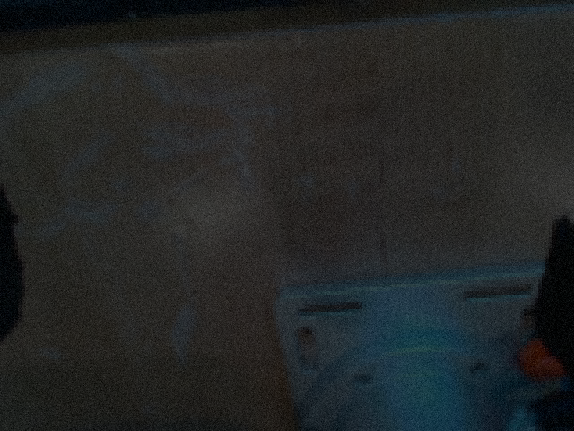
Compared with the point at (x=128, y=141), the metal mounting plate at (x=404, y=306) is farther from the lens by 35 mm.
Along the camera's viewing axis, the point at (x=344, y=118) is 204 mm out.
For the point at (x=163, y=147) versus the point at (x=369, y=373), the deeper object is the point at (x=369, y=373).
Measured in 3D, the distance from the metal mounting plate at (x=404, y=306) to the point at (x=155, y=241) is 112 mm.
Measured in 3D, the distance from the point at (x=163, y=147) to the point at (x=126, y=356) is 113 mm.
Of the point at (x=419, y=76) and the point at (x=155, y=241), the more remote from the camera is the point at (x=155, y=241).
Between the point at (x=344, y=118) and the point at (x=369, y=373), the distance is 123 mm.
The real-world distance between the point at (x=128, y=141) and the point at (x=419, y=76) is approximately 110 mm.
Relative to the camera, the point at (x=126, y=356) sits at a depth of 265 mm.
